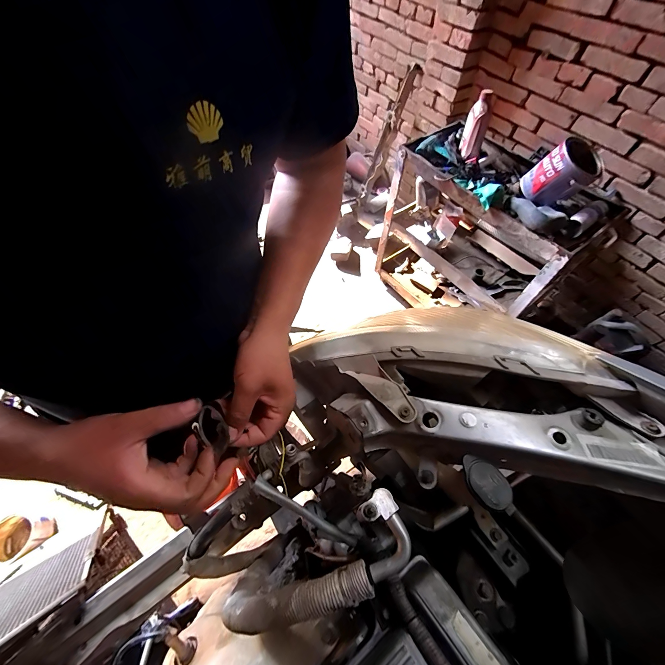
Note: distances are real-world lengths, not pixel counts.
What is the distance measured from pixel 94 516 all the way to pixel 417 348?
4.671ft

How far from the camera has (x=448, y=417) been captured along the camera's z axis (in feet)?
1.145

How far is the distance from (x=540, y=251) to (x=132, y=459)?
1.128m

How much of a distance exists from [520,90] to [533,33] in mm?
182

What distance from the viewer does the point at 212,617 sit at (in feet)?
1.540

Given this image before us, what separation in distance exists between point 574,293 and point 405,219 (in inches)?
38.51

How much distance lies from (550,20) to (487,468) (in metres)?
1.650

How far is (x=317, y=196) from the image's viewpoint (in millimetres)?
381

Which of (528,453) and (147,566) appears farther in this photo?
(147,566)

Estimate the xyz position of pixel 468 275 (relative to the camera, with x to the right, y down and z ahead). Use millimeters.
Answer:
(584, -244, 1272)

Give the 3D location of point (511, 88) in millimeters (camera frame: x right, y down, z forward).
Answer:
(797, -1086, 1323)

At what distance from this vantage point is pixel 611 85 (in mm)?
1078

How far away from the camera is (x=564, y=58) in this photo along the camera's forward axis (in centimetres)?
114.4

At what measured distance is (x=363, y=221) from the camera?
81.43 inches

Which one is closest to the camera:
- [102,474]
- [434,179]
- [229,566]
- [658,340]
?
[102,474]

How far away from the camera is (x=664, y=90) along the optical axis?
0.992m

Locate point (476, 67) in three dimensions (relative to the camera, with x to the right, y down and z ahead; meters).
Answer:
(0.671, -1.238, 1.388)

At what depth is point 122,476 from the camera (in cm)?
25.7

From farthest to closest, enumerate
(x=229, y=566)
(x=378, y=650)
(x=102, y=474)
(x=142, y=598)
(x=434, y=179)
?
(x=434, y=179) > (x=142, y=598) > (x=229, y=566) > (x=378, y=650) > (x=102, y=474)

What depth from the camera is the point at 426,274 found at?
1.727 metres

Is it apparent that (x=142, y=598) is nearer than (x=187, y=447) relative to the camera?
No

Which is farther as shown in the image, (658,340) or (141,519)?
(658,340)

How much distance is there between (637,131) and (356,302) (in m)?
1.321
